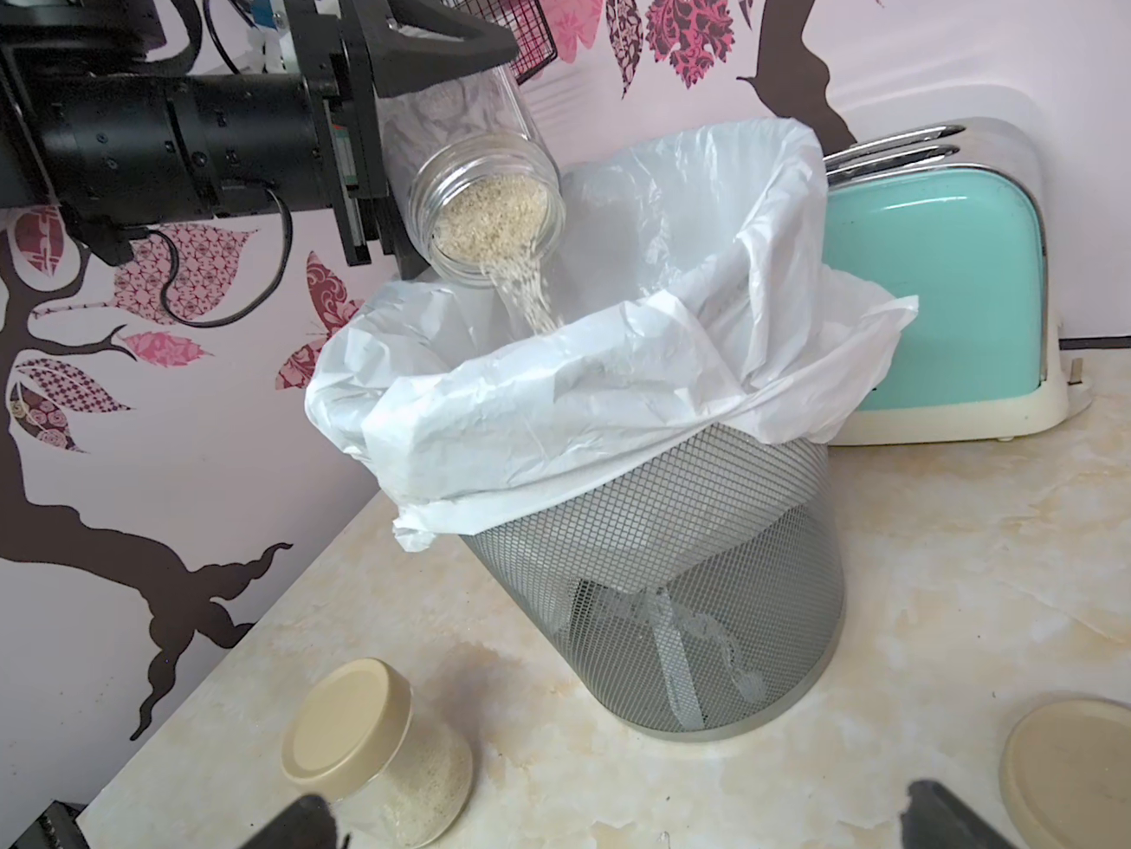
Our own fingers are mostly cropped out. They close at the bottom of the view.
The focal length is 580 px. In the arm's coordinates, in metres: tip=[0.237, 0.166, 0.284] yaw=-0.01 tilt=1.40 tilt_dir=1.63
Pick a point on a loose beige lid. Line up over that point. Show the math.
Loose beige lid: at (1109, 795)
Spot straight below the gripper: below the image
Gap right in the image: about 0.152 m
Gap up in the image: about 0.100 m
Image right, in the arm's axes = (cos(yaw), sin(yaw)) = (cos(-0.01), sin(-0.01)) = (1.000, -0.010)
Image up, in the arm's axes = (-sin(yaw), cos(yaw)) = (0.010, 1.000)
Move = gap right * image right + gap up * image up = 0.152 * (1.000, -0.010) + 0.100 * (0.010, 1.000) = (0.153, 0.098) m
Target = tip + move = (0.237, 0.166) + (0.153, 0.098) = (0.390, 0.264) m
Length of the move = sqrt(0.153^2 + 0.098^2) = 0.182 m
Lined up before the move (within 0.02 m)? 0.182 >= 0.02, so no
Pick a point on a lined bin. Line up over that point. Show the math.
Lined bin: at (665, 611)
Spot straight below the gripper: below the image
Gap right in the image: about -0.029 m
Gap up in the image: about 0.160 m
Image right, in the arm's axes = (cos(yaw), sin(yaw)) = (cos(-0.01), sin(-0.01)) = (1.000, -0.010)
Image up, in the arm's axes = (-sin(yaw), cos(yaw)) = (0.010, 1.000)
Move = gap right * image right + gap up * image up = -0.029 * (1.000, -0.010) + 0.160 * (0.010, 1.000) = (-0.027, 0.160) m
Target = tip + move = (0.237, 0.166) + (-0.027, 0.160) = (0.210, 0.326) m
Length of the move = sqrt((-0.027)^2 + 0.160^2) = 0.162 m
Lined up before the move (within 0.02 m)? 0.162 >= 0.02, so no
